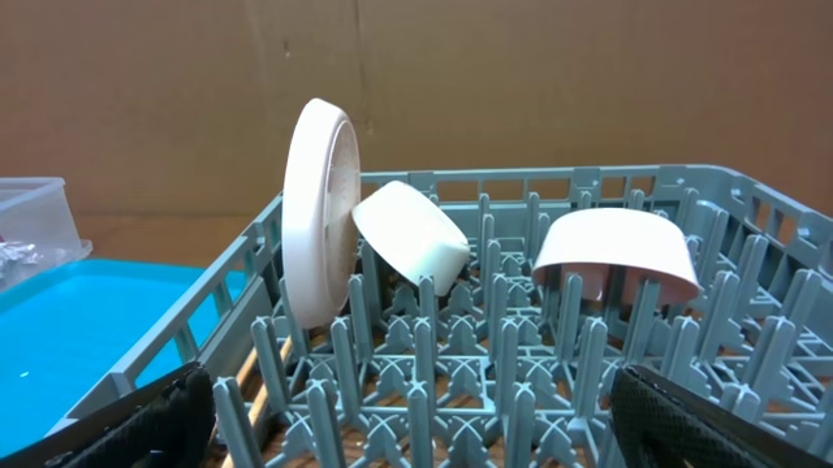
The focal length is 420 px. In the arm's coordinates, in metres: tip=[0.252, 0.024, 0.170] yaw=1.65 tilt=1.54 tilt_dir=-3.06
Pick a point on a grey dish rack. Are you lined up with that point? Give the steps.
Grey dish rack: pixel (565, 343)
Going straight down, the gripper lands: below the picture
Offset right in the picture ≈ 0.108 m
Offset up in the picture ≈ 0.184 m
Picture right, in the arm's axes = (cos(yaw), sin(yaw)) = (cos(1.65), sin(1.65)) = (-0.079, 0.997)
Picture up, in the arm's axes = (-sin(yaw), cos(yaw)) = (-0.997, -0.079)
Move = offset right × picture right + offset up × picture up = 0.108 × (-0.079, 0.997) + 0.184 × (-0.997, -0.079) = (-0.192, 0.093) m
Goal = tip + move = (0.252, 0.024) + (-0.192, 0.093) = (0.060, 0.117) m
Length of the move = √((-0.192)² + 0.093²) = 0.213 m
Lined up (within 0.02 m)? 0.213 ≥ 0.02, so no
